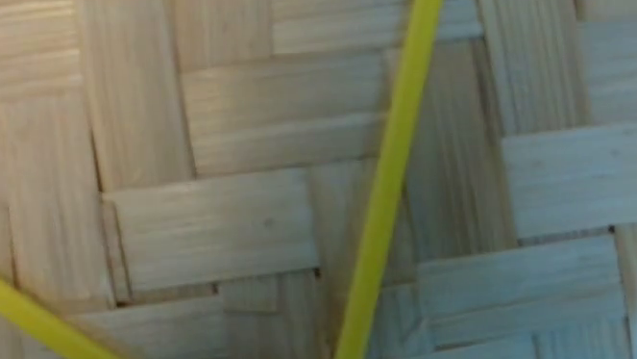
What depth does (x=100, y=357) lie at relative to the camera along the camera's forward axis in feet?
0.431

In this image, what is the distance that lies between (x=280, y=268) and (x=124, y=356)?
28mm

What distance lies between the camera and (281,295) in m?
0.133

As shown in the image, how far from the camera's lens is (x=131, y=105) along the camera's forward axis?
13.9 cm

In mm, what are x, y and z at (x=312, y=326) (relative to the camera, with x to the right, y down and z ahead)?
(-1, 23, 133)

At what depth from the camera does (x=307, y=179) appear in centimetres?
13.6

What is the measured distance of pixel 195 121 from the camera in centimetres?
13.8

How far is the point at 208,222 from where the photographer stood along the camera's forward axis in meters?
0.134

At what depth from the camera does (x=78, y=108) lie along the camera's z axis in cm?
13.9

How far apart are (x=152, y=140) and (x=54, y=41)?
0.022 m

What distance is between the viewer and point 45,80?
0.457 feet

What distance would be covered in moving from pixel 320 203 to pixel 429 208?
1.8 cm

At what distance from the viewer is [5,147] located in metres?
0.138

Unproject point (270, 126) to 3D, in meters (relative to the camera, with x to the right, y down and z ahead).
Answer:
(-0.008, -0.008, 0.138)

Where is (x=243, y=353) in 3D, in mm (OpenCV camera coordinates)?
(-12, 27, 132)

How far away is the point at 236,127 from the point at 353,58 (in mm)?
22
